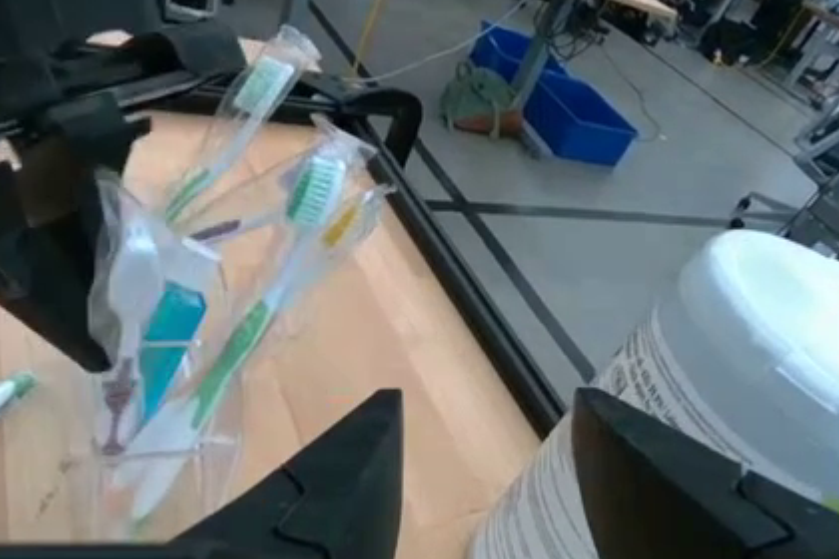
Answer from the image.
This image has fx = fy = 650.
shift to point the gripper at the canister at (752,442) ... right 0.089 meters, then down 0.053 meters
